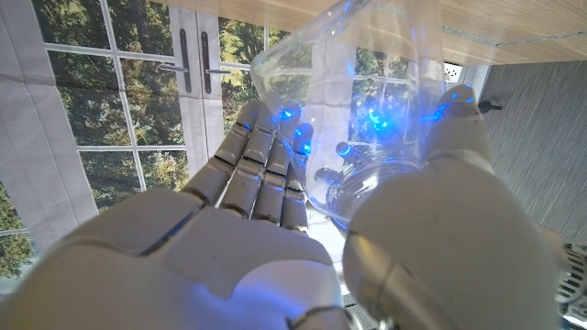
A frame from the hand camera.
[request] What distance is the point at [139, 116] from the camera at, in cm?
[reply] 49.4
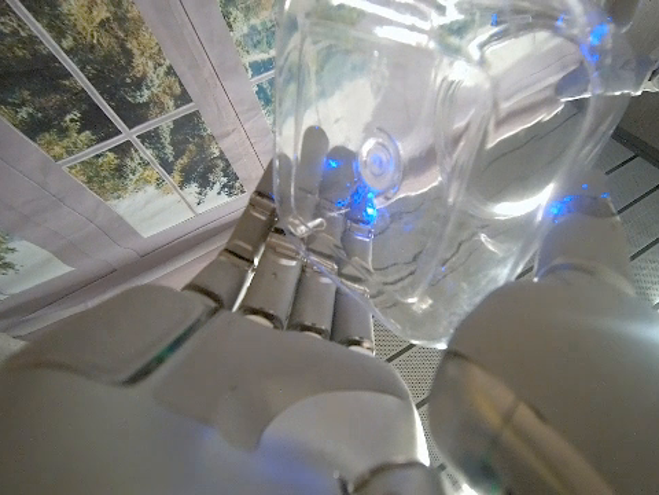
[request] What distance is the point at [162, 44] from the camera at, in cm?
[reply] 47.2
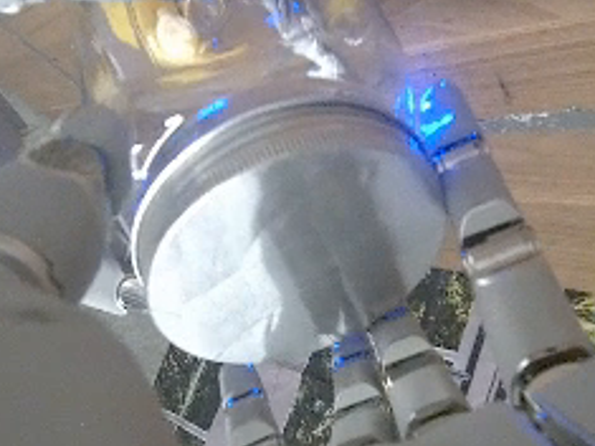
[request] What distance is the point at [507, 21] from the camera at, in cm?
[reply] 32.6
